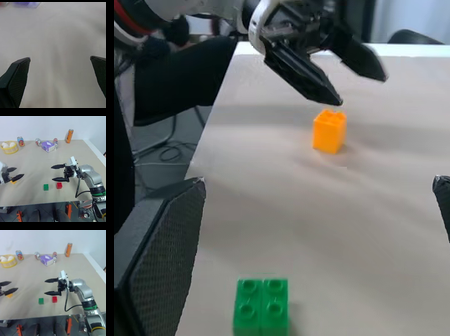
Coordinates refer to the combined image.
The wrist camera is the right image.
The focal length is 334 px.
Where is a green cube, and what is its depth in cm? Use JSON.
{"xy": [256, 312], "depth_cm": 17.3}
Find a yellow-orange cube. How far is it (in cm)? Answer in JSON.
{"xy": [328, 131], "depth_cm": 35.7}
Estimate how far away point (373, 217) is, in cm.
28.5
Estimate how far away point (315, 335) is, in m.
0.199
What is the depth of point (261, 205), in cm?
29.6
